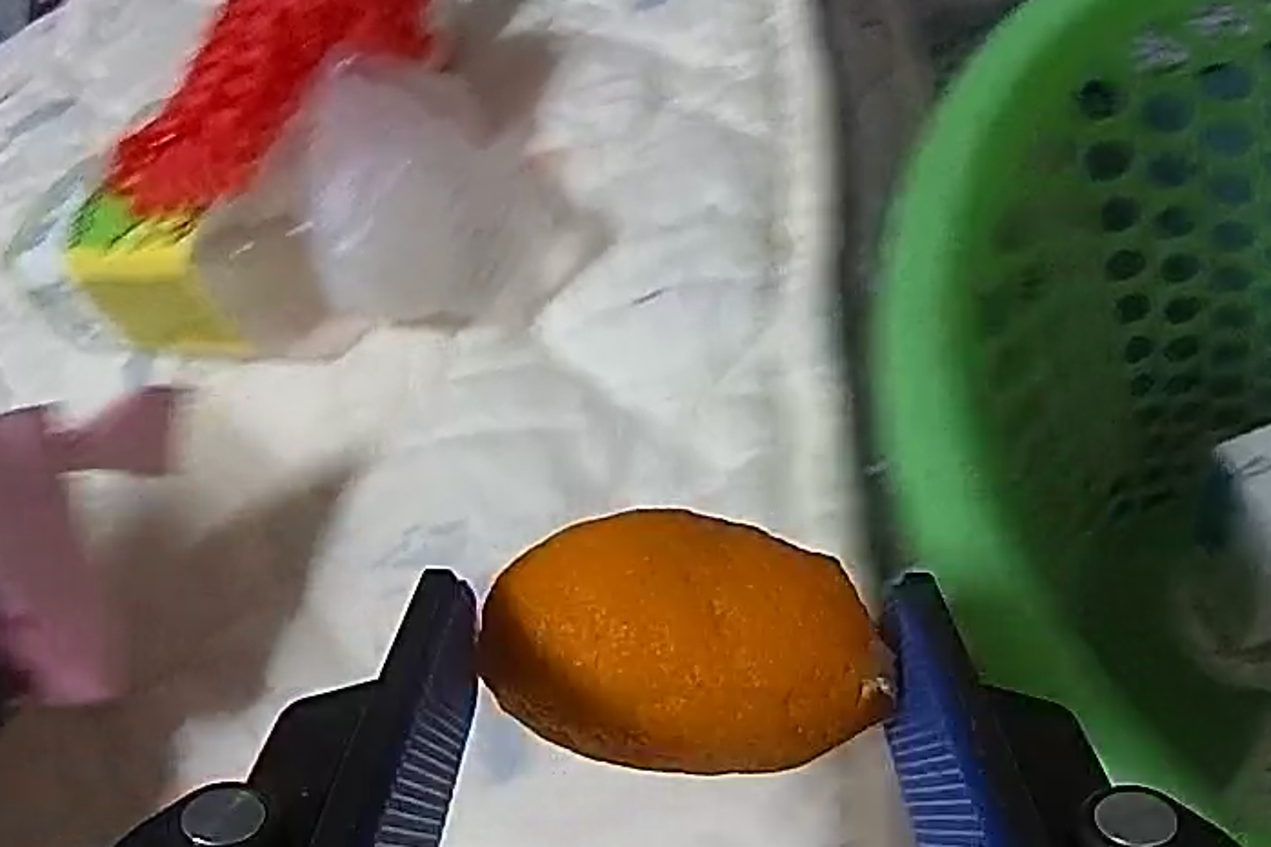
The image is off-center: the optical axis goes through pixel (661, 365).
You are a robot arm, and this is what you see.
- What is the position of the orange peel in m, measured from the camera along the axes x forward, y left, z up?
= 0.110, -0.001, -0.035
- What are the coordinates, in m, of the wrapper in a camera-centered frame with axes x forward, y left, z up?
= 0.189, 0.131, -0.045
